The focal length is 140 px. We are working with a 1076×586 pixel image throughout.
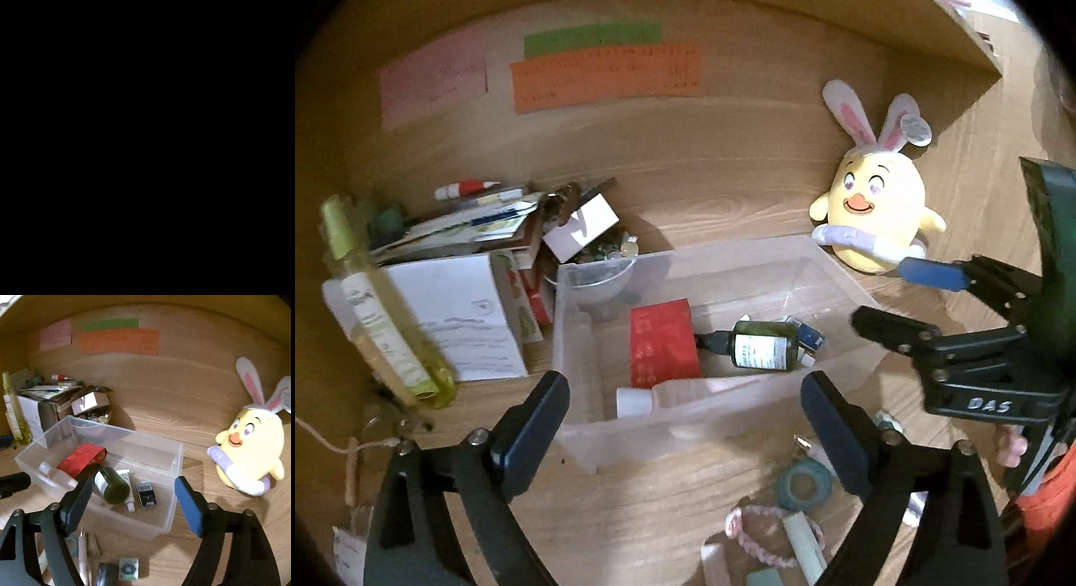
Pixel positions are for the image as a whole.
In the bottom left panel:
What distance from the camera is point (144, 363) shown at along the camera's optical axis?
28.5 centimetres

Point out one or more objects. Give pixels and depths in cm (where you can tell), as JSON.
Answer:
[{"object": "white cap", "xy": [44, 468], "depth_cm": 18.5}, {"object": "clear plastic bin", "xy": [177, 456]}, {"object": "small white tube", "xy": [130, 499], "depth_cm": 20.1}, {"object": "dark green bottle", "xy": [112, 485], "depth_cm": 18.2}, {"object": "small dark box", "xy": [146, 494], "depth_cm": 22.3}, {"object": "red box", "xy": [82, 459], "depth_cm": 23.8}]

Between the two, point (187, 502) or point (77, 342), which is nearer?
point (187, 502)

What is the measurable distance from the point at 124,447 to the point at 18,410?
0.304 meters

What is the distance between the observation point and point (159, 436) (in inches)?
15.02

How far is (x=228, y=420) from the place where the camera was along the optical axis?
308 mm

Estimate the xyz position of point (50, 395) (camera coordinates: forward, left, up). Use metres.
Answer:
(0.243, 0.206, 0.103)

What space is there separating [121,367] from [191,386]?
173mm

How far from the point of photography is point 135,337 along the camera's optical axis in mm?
251

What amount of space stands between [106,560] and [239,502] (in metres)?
0.273

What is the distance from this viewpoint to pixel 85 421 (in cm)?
27.3

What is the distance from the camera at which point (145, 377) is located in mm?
304

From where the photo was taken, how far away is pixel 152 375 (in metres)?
0.297

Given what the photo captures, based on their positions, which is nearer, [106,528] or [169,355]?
[106,528]

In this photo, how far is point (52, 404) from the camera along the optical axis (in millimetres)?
270

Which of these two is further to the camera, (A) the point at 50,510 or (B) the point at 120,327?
(B) the point at 120,327

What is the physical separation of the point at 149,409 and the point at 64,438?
220 mm

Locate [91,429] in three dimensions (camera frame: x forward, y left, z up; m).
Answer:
(0.282, 0.116, 0.024)
